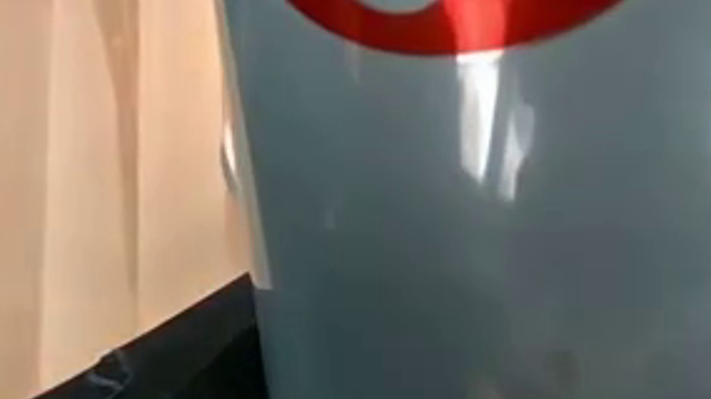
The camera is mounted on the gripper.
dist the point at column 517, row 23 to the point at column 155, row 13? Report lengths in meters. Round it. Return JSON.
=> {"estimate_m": 0.42}
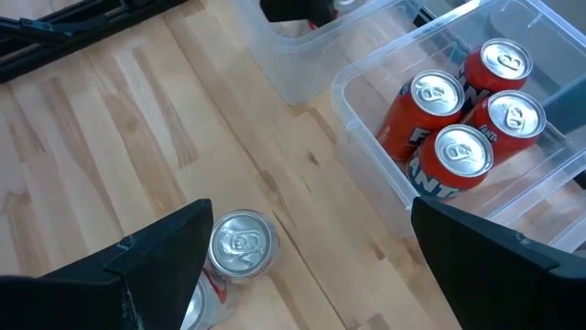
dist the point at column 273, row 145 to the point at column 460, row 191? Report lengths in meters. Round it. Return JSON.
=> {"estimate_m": 0.24}
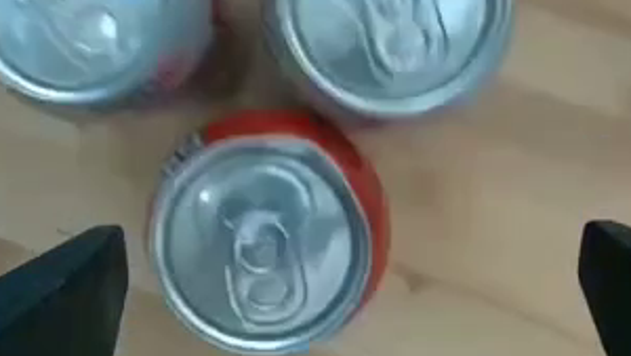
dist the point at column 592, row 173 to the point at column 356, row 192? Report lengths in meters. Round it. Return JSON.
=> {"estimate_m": 0.16}
